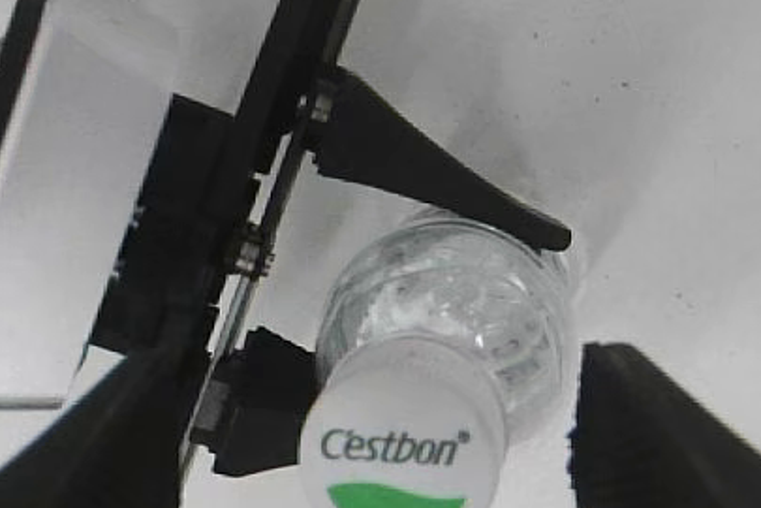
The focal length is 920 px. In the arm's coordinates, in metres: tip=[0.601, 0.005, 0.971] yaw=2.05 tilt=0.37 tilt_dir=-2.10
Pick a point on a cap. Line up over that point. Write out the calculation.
Cap: at (403, 467)
Where the gripper would land: (397, 385)
Offset right in the image ≈ 0.001 m
Offset up in the image ≈ -0.012 m
Image right, in the arm's axes = (cos(yaw), sin(yaw)) = (cos(2.05), sin(2.05)) = (-0.461, 0.887)
Image up, in the arm's axes = (-sin(yaw), cos(yaw)) = (-0.887, -0.461)
Move = offset right * image right + offset up * image up = 0.001 * (-0.461, 0.887) + (-0.012) * (-0.887, -0.461) = (0.010, 0.006) m
New position = tip + move = (0.601, 0.005) + (0.010, 0.006) = (0.611, 0.011) m
Distance to move = sqrt(0.010^2 + 0.006^2) = 0.012 m
Lined up before moving (within 0.02 m)? 0.012 < 0.02, so yes
